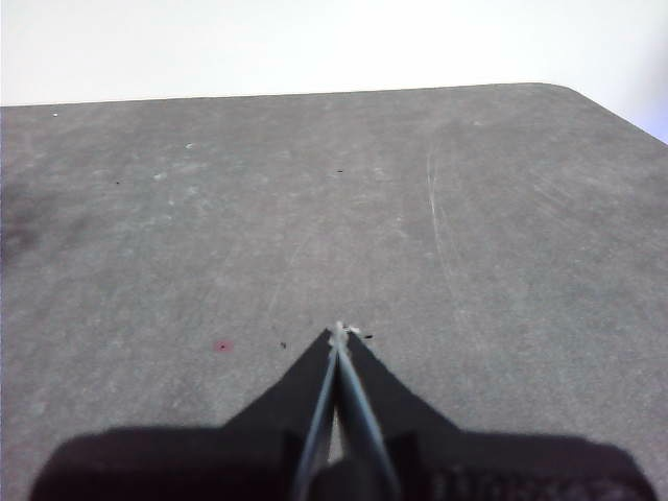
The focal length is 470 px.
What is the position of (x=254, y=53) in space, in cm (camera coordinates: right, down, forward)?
(-12.7, -28.2, 68.1)

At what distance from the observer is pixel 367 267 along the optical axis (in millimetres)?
353

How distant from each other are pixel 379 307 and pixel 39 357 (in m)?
0.211

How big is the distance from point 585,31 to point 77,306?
0.752m

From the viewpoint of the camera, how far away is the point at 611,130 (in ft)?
1.889

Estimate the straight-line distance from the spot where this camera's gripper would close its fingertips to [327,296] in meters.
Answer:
0.193

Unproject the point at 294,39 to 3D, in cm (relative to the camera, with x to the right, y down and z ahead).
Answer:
(-6.8, -30.0, 67.5)

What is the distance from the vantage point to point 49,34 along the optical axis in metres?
0.643

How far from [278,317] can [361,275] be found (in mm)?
72

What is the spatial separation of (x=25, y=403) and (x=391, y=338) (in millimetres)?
208

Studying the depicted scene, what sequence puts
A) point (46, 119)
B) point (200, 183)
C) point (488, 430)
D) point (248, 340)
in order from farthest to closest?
point (46, 119) → point (200, 183) → point (248, 340) → point (488, 430)

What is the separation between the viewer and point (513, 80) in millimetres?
743

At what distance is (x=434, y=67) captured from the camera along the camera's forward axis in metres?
0.716

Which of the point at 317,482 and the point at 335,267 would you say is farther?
the point at 335,267

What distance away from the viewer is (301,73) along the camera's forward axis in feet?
2.310

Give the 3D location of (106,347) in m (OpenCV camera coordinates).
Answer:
(-0.144, 0.060, 0.289)

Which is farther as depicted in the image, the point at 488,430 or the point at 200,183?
the point at 200,183

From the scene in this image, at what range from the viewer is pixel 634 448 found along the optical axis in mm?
229

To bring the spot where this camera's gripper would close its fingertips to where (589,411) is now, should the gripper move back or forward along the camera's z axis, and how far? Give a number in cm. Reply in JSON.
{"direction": "forward", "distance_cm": 11.3}

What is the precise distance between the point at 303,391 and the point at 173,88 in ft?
2.319

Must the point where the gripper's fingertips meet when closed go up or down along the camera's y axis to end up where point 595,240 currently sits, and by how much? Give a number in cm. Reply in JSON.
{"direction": "up", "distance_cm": 3.3}

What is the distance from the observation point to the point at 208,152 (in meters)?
0.538

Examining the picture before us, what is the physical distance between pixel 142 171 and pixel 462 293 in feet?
1.178

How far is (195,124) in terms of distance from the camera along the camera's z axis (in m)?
0.616

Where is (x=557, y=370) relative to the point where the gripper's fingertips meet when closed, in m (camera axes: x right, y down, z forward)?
(0.123, 0.043, 0.136)

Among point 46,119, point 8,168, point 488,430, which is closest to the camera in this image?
point 488,430

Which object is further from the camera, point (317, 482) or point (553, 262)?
point (553, 262)
